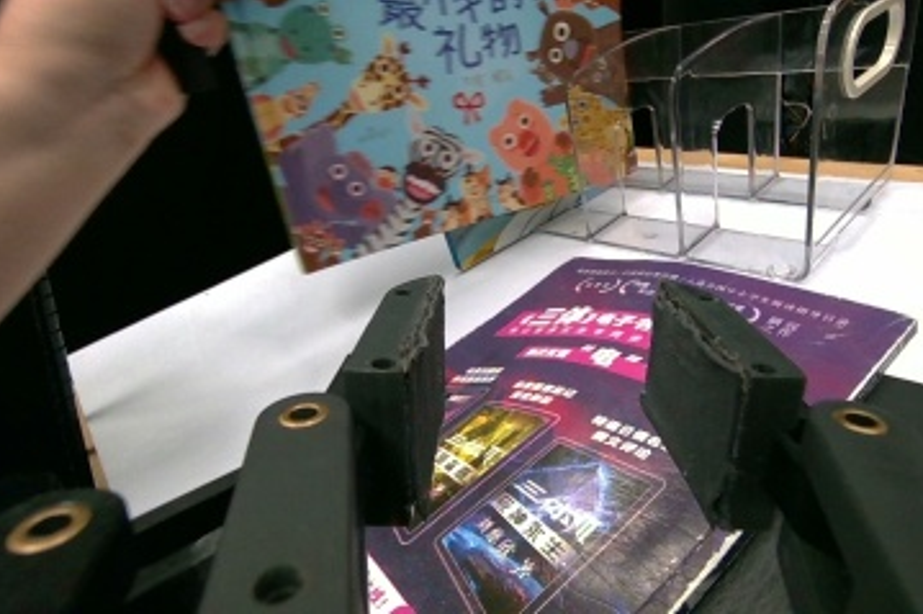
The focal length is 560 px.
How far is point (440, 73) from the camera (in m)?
0.376
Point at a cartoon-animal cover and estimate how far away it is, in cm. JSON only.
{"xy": [433, 119], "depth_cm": 38.0}
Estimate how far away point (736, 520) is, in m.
0.081
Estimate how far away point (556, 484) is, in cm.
18.3
